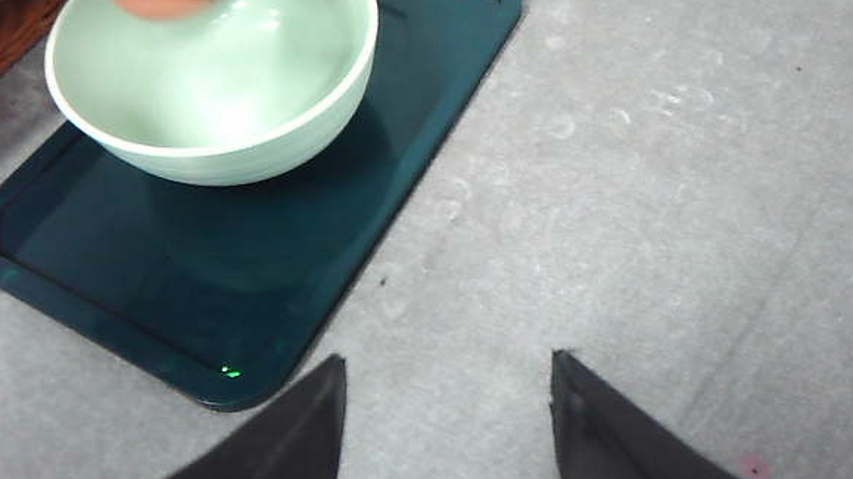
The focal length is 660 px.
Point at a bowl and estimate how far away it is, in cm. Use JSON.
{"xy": [224, 95], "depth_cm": 32.0}
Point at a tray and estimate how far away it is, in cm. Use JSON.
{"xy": [212, 286], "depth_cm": 27.8}
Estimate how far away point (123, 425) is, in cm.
25.2
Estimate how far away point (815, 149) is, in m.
0.315
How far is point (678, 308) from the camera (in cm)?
27.5
